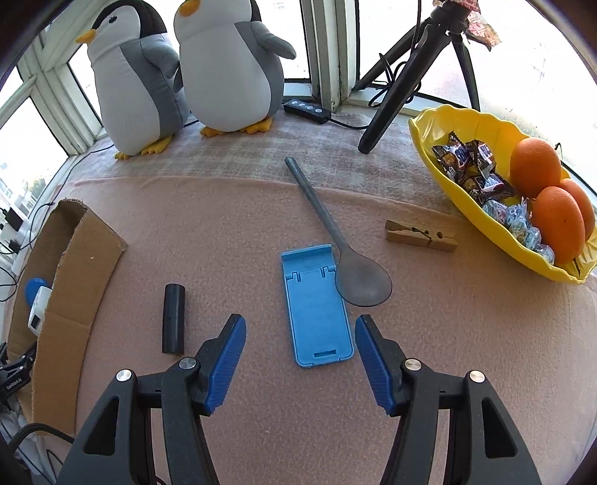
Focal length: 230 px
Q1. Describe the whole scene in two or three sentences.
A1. A table by a window is covered with a pinkish cloth, on which lie a grey spoon, a blue plastic case, a wooden clothespin and a black cylinder. Two plush penguins, a black tripod and a yellow bowl of oranges and wrapped candies sit toward the back, with an open cardboard box on the left. Two black grippers with blue pads reach in from the bottom edge.

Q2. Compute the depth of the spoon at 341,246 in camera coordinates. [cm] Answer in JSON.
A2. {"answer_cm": 16.3}

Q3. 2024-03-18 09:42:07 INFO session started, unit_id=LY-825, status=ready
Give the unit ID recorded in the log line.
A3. The unit ID is LY-825.

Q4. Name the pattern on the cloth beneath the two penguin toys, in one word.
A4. Plaid

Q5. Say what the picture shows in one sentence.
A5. The picture shows a pair of black and blue grippers over a cloth-covered table by a window, with a spoon, a blue case, plush penguins and a yellow bowl of fruit and candy.

